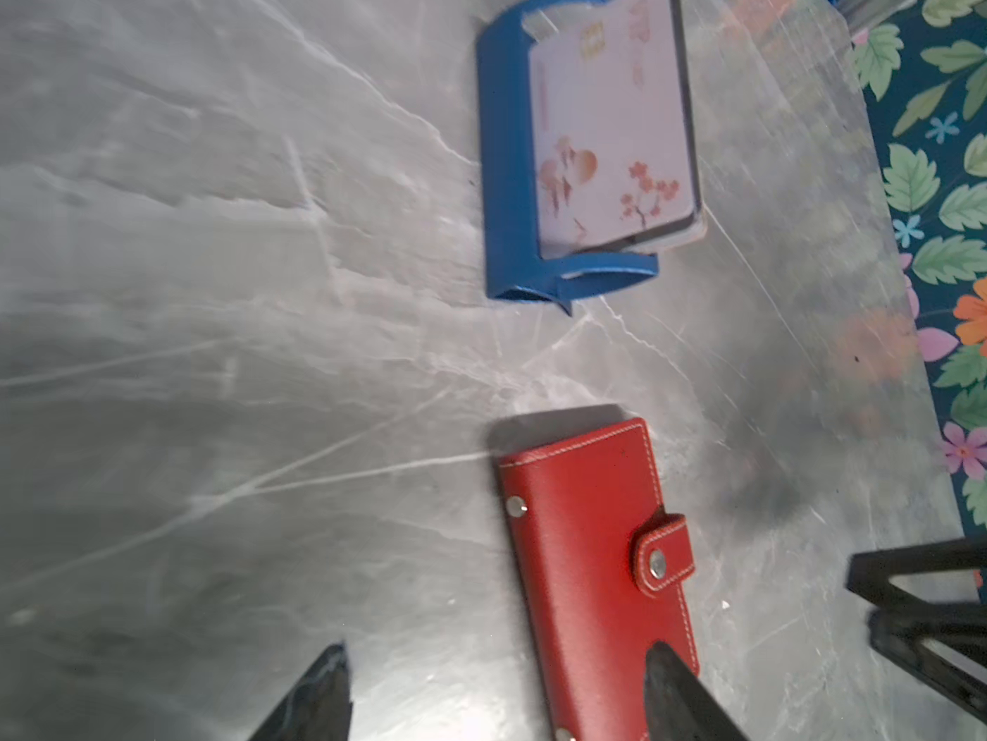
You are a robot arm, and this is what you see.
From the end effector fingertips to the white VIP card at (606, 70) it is 17.9 centimeters.
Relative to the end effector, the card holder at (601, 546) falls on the right.
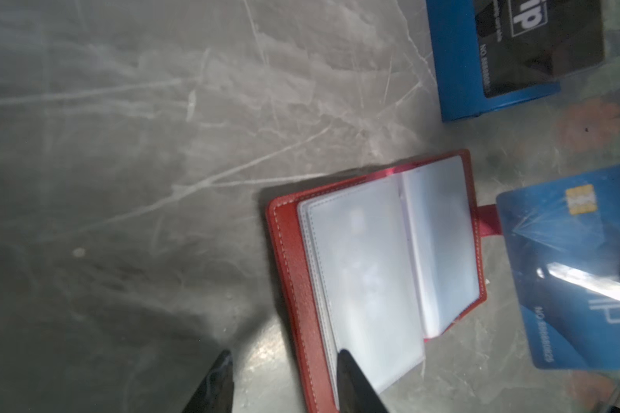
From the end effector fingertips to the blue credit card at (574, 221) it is 15.3 centimeters.
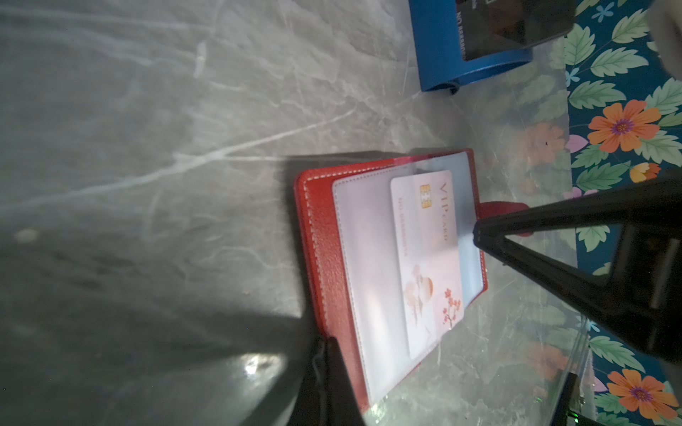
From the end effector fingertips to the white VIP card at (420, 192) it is 8.2 centimeters.
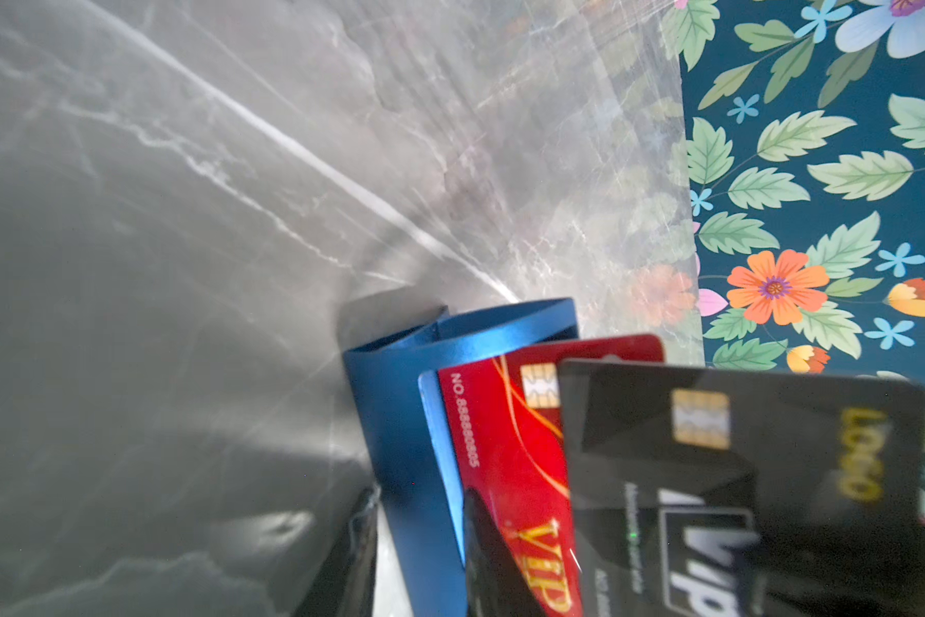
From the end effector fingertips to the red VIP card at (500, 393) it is 3.8 centimeters.
